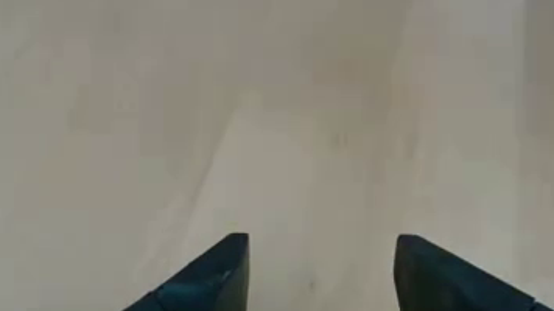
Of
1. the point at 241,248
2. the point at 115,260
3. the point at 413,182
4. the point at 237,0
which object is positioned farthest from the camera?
the point at 237,0

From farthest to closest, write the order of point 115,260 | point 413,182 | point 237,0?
point 237,0, point 413,182, point 115,260

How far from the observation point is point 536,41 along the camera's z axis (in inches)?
7.37

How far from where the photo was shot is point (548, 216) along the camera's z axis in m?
0.15

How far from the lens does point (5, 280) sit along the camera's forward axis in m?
0.12

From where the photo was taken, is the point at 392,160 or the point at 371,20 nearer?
the point at 392,160

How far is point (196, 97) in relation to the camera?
15.7 centimetres

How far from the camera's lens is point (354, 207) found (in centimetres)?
14.5

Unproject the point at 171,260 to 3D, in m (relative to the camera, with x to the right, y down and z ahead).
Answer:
(-0.028, 0.028, 0.131)

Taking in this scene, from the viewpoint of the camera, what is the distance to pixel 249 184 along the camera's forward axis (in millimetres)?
144

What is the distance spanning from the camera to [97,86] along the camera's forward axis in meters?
0.15

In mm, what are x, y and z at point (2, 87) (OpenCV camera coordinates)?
(-82, -20, 149)

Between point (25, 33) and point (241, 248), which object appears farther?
point (25, 33)

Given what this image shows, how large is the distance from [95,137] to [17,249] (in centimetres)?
3.7

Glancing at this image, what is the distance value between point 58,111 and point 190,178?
0.148 ft

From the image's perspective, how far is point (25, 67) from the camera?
0.15 meters

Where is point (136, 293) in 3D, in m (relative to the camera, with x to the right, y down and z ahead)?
(-0.036, 0.035, 0.126)

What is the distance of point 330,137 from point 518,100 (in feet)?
0.23

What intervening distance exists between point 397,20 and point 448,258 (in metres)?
0.12

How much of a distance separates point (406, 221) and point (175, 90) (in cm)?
8.0

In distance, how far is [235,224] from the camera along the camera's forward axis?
0.453 feet

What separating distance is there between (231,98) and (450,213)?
0.07 metres

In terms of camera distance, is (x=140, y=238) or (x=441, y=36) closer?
(x=140, y=238)
